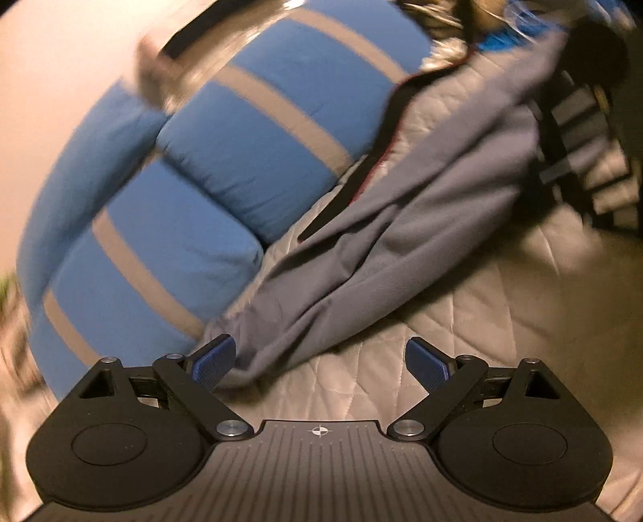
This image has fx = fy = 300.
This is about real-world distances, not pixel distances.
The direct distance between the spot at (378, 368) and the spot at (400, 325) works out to 4.1 cm.
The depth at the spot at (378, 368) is 23.5 cm.
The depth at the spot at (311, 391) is 26.7 cm.
